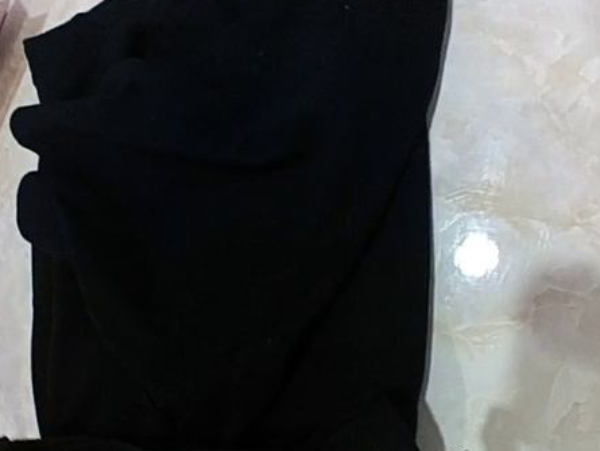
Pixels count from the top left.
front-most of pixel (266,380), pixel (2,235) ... pixel (266,380)
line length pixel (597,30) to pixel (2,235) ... 0.408 m
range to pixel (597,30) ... 0.149 m
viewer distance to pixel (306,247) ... 0.175 m
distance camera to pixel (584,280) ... 0.143 m
